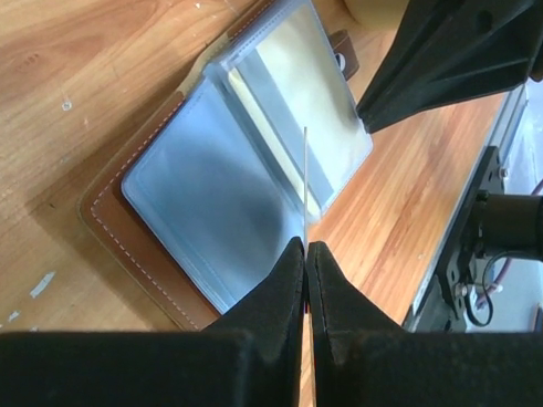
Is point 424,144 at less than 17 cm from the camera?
no
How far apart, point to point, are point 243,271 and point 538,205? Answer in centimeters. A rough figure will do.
Best guess: 34 cm.
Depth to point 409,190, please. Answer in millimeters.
It's roughly 349 mm from the lens.
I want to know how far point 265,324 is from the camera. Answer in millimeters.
It's roughly 82 mm from the lens.
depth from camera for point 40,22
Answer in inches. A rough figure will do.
6 in or so.
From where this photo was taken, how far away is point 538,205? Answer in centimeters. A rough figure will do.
I'd say 42 cm.
